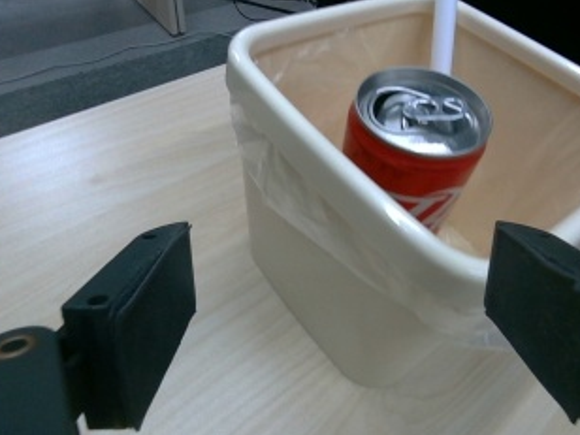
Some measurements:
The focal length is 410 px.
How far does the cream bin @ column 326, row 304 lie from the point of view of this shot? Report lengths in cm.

21.5 cm, roughly.

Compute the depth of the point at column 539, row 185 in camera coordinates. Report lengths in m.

Close to 0.236 m.

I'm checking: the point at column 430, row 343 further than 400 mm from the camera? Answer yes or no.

no

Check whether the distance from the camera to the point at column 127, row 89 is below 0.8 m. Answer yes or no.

no

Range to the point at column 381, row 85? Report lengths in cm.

It's about 16.8 cm away.

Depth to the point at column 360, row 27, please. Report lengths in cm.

22.4 cm from the camera.

